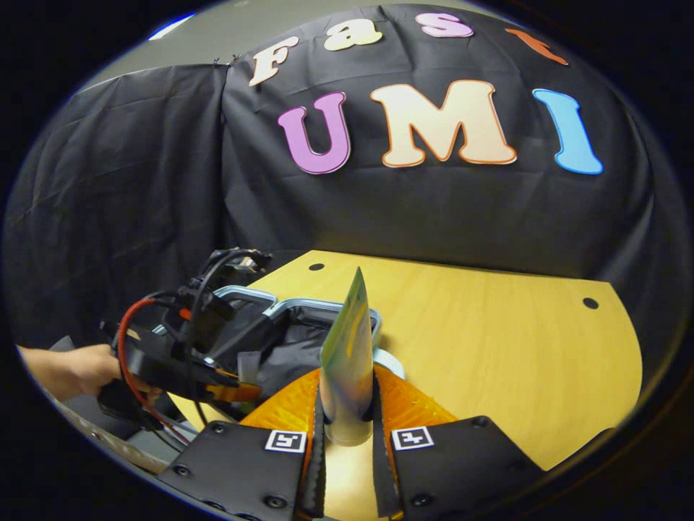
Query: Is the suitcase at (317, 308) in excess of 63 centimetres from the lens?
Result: No
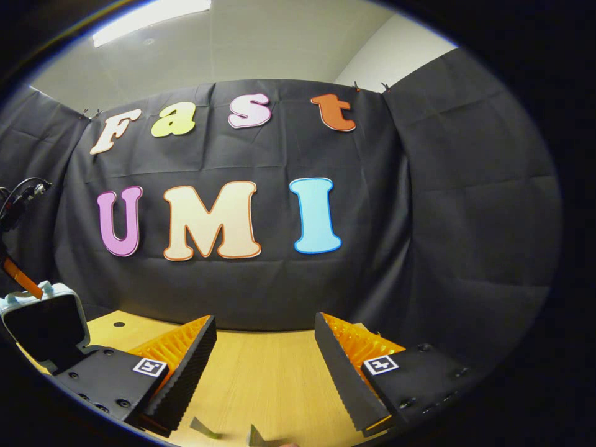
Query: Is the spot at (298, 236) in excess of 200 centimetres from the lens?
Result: No
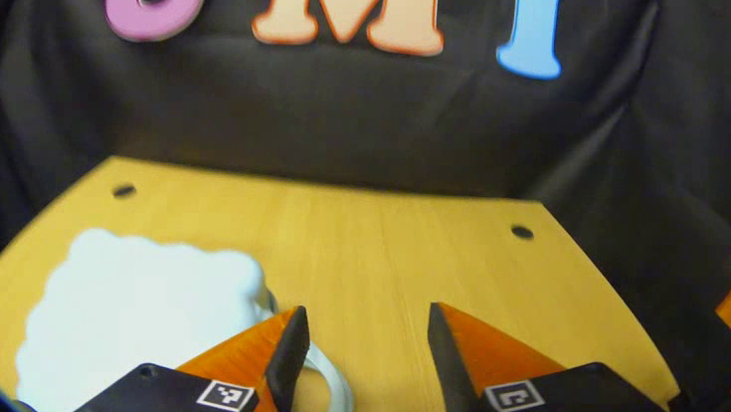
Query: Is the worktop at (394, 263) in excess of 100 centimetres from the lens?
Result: No
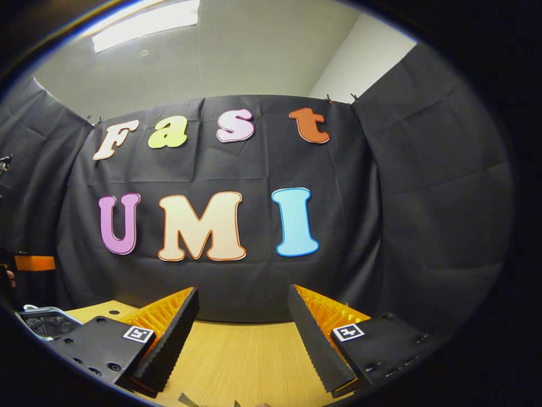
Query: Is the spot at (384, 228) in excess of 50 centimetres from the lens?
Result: Yes
